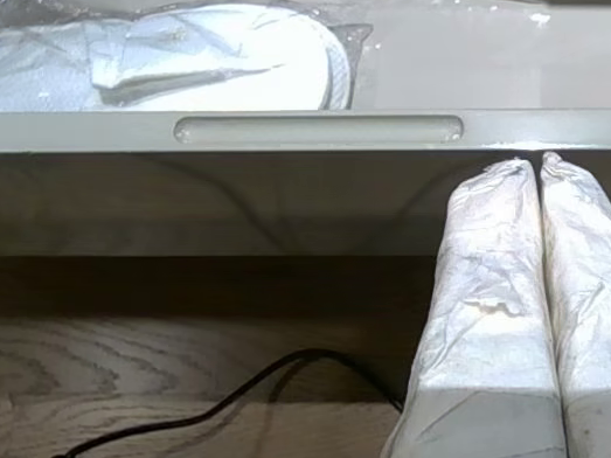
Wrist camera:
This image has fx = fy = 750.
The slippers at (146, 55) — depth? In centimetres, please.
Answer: 53.2 cm
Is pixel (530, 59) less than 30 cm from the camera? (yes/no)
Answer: no
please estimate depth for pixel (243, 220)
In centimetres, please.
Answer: 43.2 cm
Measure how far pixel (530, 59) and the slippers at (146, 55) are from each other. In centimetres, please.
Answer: 26.1 cm
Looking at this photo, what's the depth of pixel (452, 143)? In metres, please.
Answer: 0.305 m
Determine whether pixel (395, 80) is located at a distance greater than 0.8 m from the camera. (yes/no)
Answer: no
